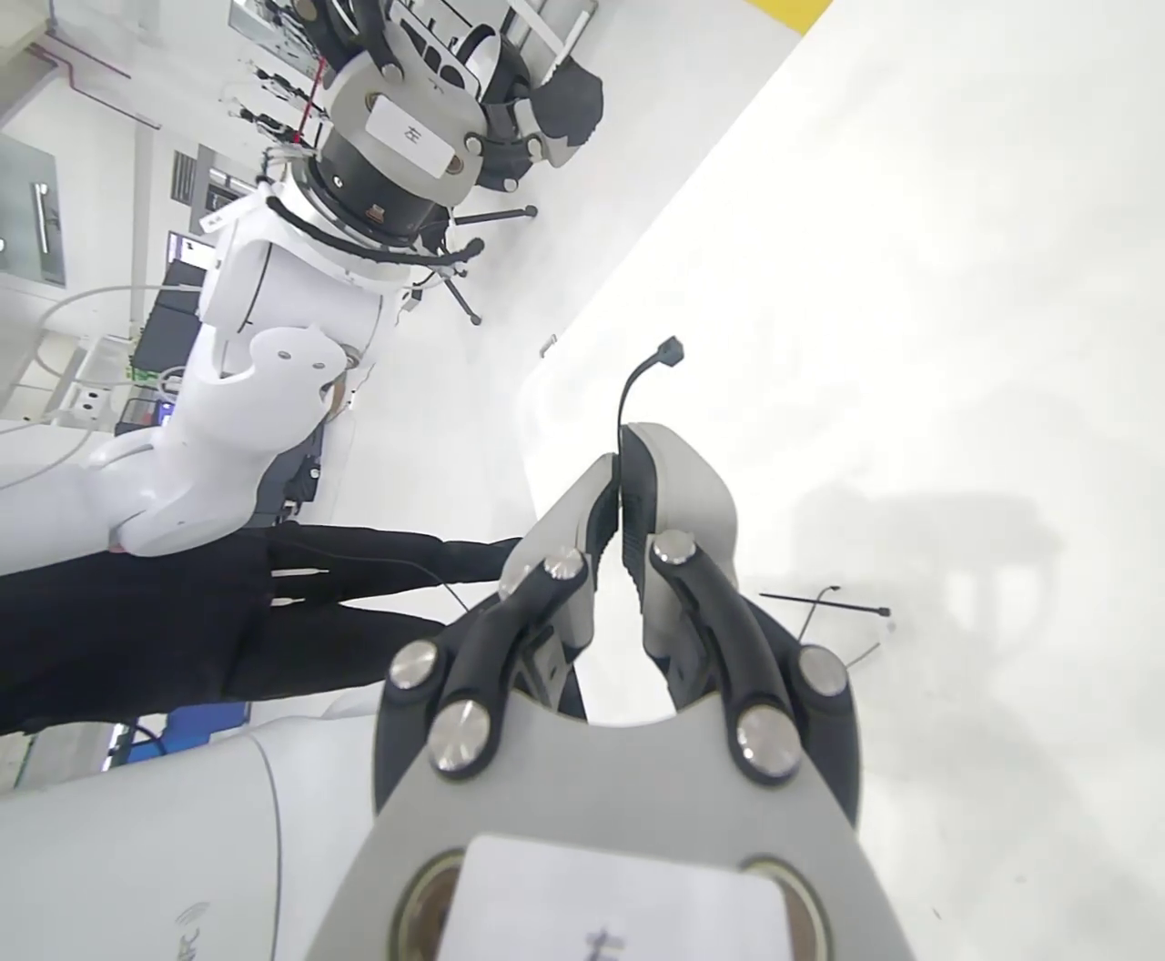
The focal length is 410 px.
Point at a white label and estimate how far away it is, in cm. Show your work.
Position in the image: (528, 899)
Opposite edges: (454, 898), (782, 898)
Size in the image = 782 - 454 = 328 px
Real size ~ 3.5 cm
Depth = focal length * real size / size in the image = 410 * 3.5 / 328 = 4.4 cm
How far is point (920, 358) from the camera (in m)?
0.255
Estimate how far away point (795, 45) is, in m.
1.171
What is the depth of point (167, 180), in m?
4.782
